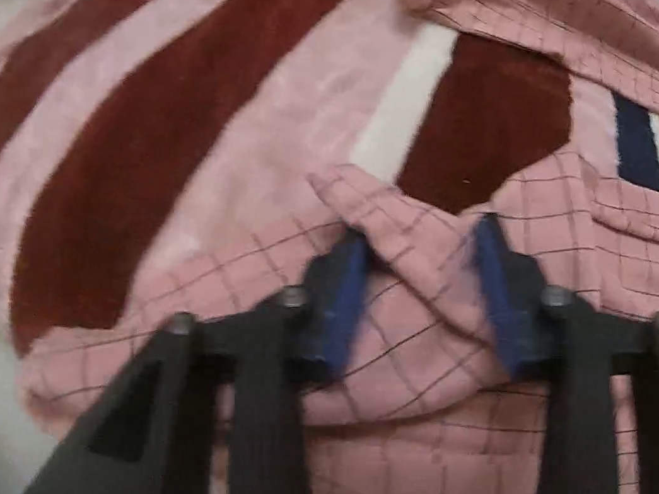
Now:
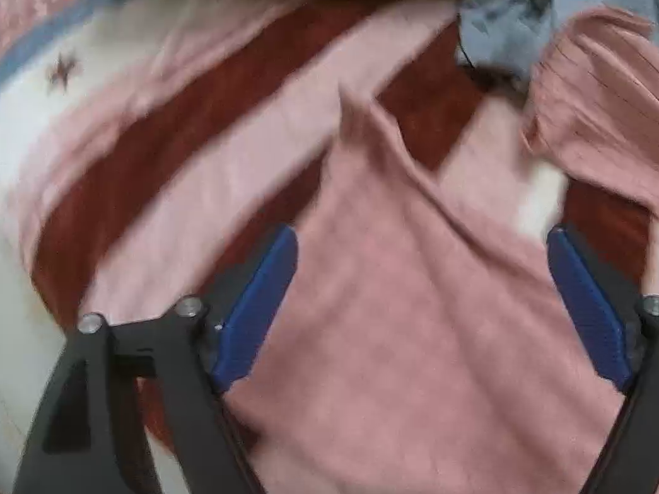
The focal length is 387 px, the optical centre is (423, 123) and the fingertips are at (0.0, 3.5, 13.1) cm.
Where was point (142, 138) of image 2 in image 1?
[29, 56]
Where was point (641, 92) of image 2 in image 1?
out of view
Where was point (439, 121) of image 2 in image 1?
out of view
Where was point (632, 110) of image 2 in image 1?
out of view
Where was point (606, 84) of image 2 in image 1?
out of view
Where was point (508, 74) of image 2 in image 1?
out of view
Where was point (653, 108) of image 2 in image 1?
out of view
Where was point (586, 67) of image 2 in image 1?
out of view
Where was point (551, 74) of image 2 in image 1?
out of view
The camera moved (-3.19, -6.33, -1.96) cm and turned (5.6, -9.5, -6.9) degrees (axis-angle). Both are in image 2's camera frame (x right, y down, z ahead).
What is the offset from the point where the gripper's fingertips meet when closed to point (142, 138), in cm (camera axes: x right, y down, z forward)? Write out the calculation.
Match in image 1: (29, 56)
Lens distortion: too large to triangulate
Depth by eye ≈ 20.6 cm
Right of the camera ≈ -18.5 cm
Down from the camera ≈ 1.0 cm
From the fingertips = (right, down, depth) − fingertips = (-18.5, 1.0, 20.6) − (0.0, 3.5, 13.1) = (-18.5, -2.5, 7.5) cm
Would the fingertips close on that exact spot? no
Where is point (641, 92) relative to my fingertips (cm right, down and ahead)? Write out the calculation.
Match in image 1: out of view, so can't triangulate
Depth by eye ≈ 25.1 cm
Right of the camera ≈ 16.0 cm
Down from the camera ≈ -2.2 cm
From the fingertips = (right, down, depth) − fingertips = (16.0, -2.2, 25.1) − (0.0, 3.5, 13.1) = (16.0, -5.7, 12.0) cm
Would the fingertips close on that exact spot? no
